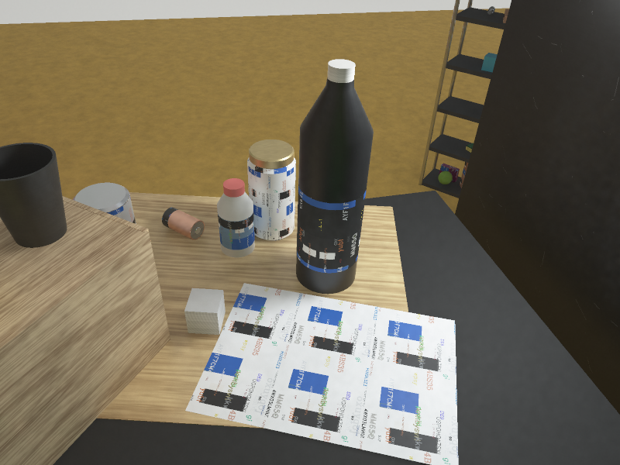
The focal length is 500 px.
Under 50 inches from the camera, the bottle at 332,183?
yep
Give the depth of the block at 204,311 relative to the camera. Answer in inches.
roughly 24.3 inches
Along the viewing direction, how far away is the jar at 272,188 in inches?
roughly 28.7 inches
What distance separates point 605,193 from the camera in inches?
roughly 24.8 inches
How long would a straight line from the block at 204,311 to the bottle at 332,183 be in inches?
roughly 8.7 inches
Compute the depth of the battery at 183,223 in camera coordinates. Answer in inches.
roughly 30.5 inches
